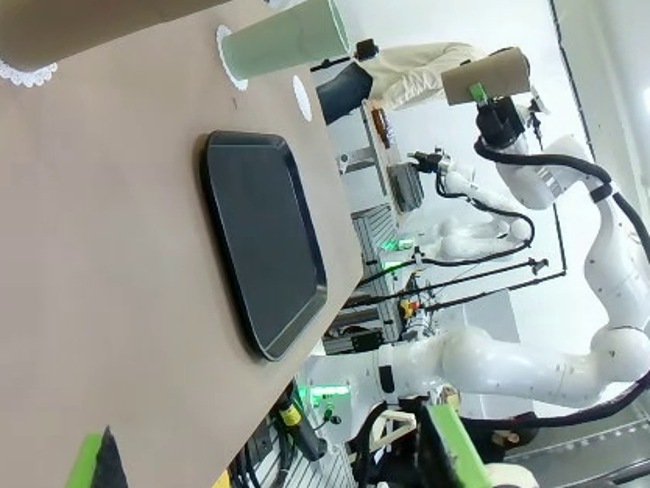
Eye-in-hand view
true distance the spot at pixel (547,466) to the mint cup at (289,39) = 383.4 centimetres.
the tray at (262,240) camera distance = 69.7 centimetres.
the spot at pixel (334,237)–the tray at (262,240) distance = 45.1 centimetres.
